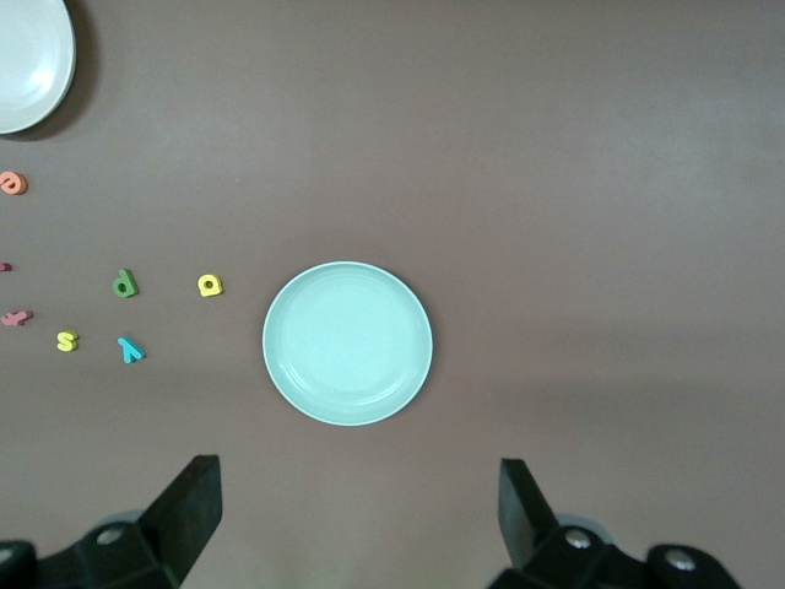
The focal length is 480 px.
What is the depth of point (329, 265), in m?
0.536
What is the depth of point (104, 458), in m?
0.620
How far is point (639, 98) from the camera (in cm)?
51.7
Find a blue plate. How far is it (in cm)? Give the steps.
Location: (347, 340)
Edge pixels: (263, 343), (432, 343)
Size in the image = 432 - 263 = 169 px
True size: about 19.9 cm
Distance = focal length * true size / size in the image = 480 * 19.9 / 169 = 56.5 cm
